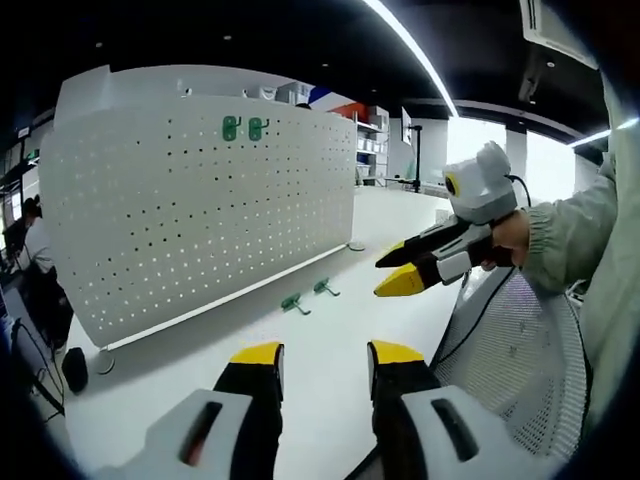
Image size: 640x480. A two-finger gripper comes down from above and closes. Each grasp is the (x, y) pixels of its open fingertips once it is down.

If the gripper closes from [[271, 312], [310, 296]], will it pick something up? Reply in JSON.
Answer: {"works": true}

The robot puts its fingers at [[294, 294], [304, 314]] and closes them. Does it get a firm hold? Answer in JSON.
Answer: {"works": true}

